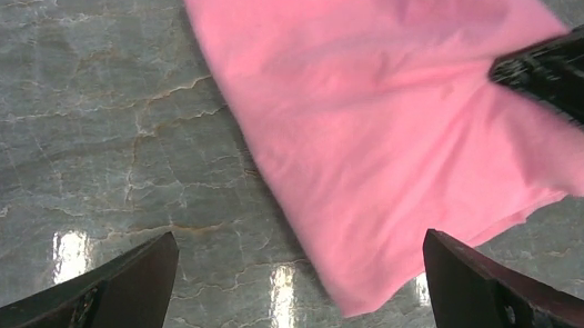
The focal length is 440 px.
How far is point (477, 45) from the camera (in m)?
0.238
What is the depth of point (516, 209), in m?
0.270
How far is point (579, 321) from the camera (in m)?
0.073
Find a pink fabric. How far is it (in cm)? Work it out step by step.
Pixel: (350, 48)
Edge pixels: (254, 159), (551, 14)
Span in the image = sqrt((551 - 254)^2 + (159 - 14)^2) = 331 px
True span: about 18.6 cm
Depth = focal length * true span / span in the image = 440 * 18.6 / 331 = 24.7 cm
